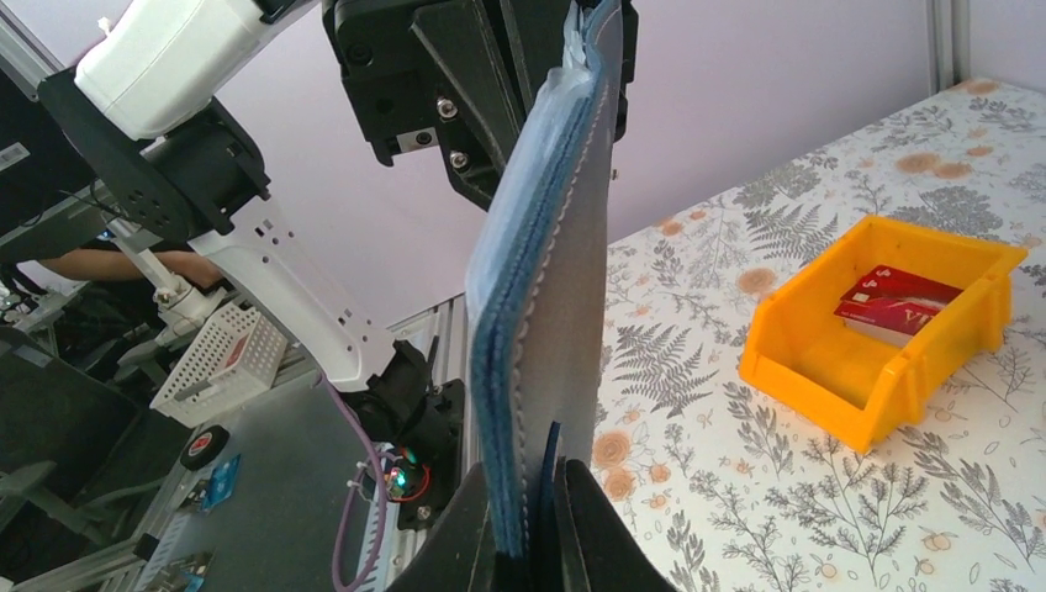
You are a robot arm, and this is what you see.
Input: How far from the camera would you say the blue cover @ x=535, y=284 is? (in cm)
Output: 6.1
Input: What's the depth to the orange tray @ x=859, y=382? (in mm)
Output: 438
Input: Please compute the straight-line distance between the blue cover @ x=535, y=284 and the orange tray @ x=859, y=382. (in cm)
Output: 47.3
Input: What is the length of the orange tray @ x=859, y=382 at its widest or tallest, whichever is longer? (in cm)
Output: 18.3
